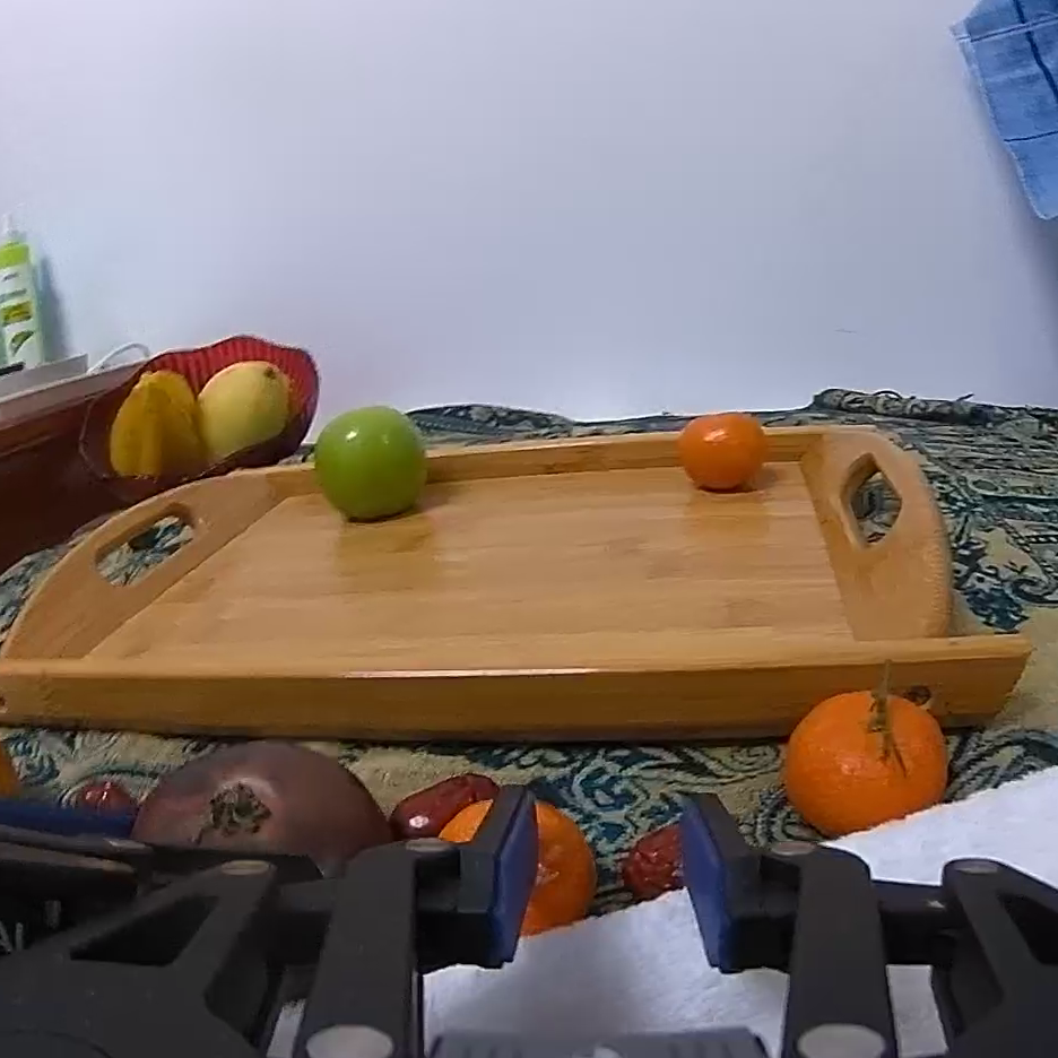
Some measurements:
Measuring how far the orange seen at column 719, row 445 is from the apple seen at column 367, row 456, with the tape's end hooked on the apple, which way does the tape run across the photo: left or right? right
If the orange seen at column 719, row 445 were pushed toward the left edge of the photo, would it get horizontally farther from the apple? no
